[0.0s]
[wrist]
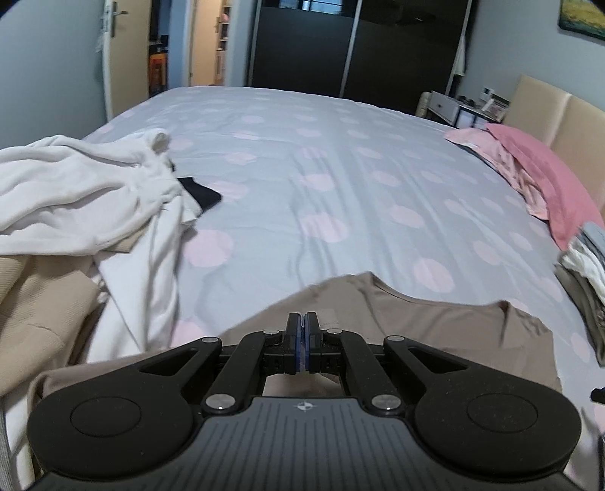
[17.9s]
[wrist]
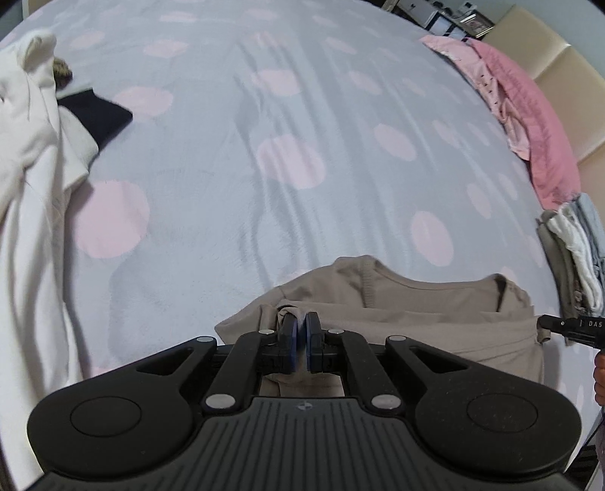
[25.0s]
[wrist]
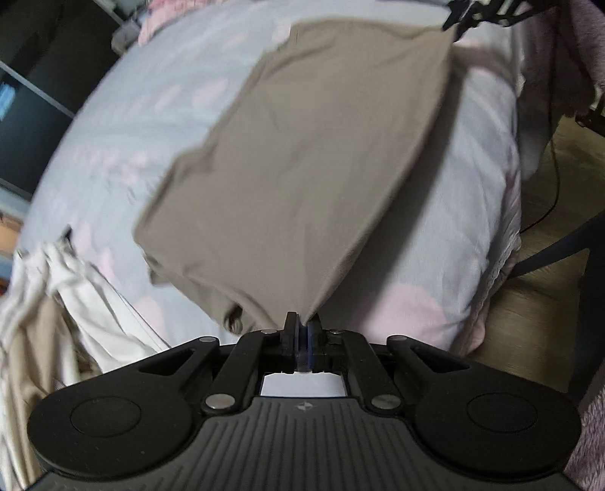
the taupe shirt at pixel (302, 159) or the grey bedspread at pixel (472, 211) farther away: The taupe shirt.
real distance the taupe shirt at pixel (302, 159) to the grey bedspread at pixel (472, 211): 0.145 m.
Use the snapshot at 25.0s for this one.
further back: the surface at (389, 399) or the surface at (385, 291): The surface at (385, 291).
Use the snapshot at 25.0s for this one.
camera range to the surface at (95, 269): 0.349 m.
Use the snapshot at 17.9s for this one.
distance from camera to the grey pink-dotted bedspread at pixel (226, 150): 0.247 m.
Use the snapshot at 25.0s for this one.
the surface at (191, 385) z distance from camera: 0.067 m.
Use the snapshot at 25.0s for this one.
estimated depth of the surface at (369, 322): 0.189 m.
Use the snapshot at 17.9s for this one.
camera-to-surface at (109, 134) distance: 0.205 m.
